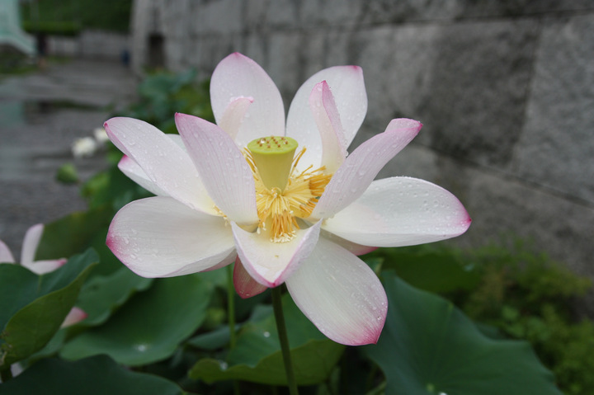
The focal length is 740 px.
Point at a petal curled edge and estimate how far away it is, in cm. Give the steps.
Location: (401, 213)
Opposite edges: (325, 222), (465, 210)
Apparent size = √((465 - 325)² + (222 - 210)²) = 141 px
Actual size ≈ 7.7 cm
Depth = focal length · actual size / apparent size = 740 · 7.7 / 141 = 40.4 cm
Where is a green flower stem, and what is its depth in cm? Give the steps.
Location: (231, 306)
Opposite edges: (229, 265), (232, 348)
Apparent size = √((232 - 229)² + (348 - 265)²) = 83 px
Actual size ≈ 6.2 cm
Depth = focal length · actual size / apparent size = 740 · 6.2 / 83 = 55.3 cm
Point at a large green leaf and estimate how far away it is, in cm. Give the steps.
Location: (148, 323)
Opposite edges: (67, 358), (212, 290)
Apparent size = √((212 - 67)² + (358 - 290)²) = 160 px
Actual size ≈ 13.1 cm
Depth = focal length · actual size / apparent size = 740 · 13.1 / 160 = 60.6 cm
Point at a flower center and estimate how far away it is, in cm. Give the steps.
Location: (283, 185)
Opposite edges: (274, 136), (292, 238)
Apparent size = √((292 - 274)² + (238 - 136)²) = 104 px
Actual size ≈ 6.1 cm
Depth = focal length · actual size / apparent size = 740 · 6.1 / 104 = 43.4 cm
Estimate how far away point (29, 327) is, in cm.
44.3
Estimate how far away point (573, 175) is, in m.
0.818
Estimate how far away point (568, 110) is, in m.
0.817
